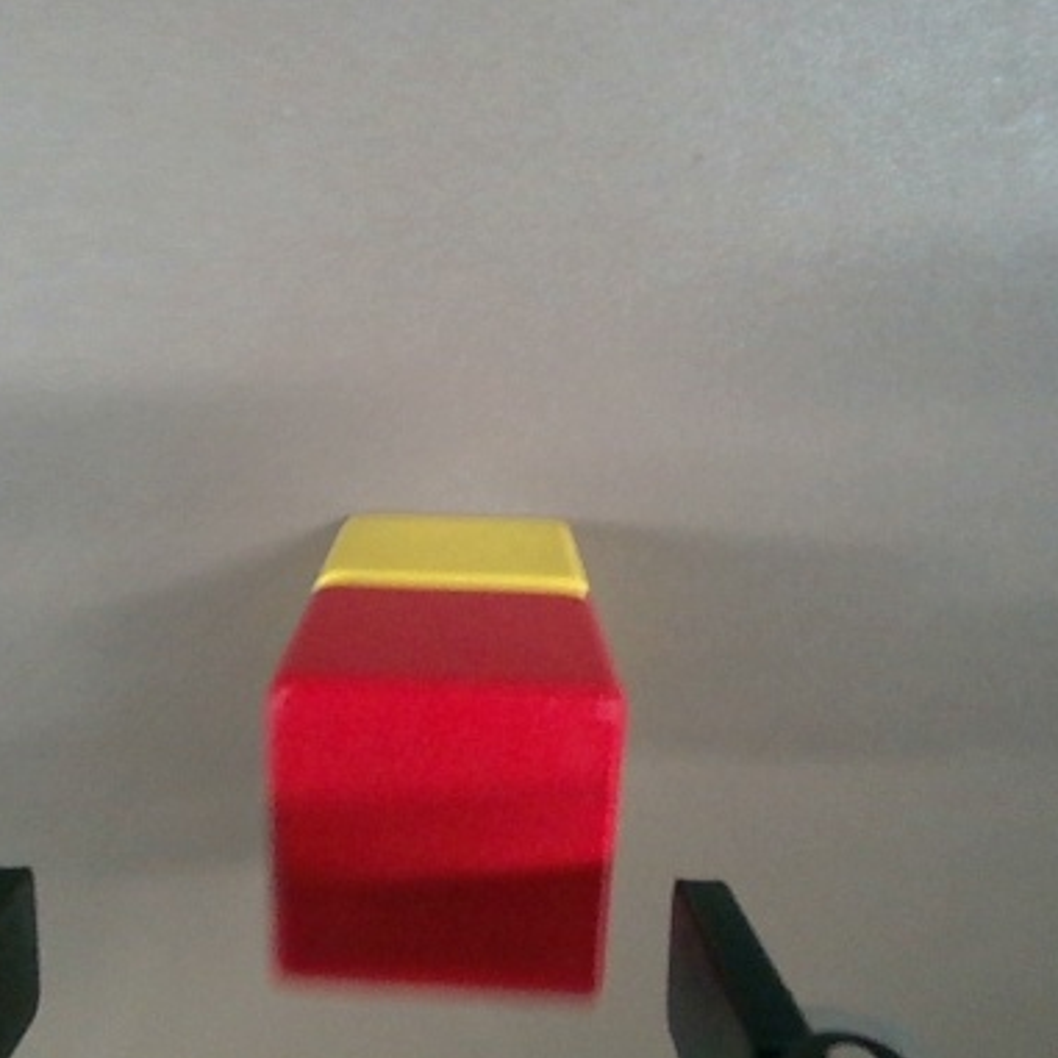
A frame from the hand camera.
Exceeds 22 mm in width: the red block at x=442, y=790? yes
How much is the distance from the red block at x=442, y=790 to the yellow block at x=448, y=556? Answer in millimetres. Number only. 66
Camera distance of the yellow block at x=448, y=556? Answer in millimetres. Number only. 214
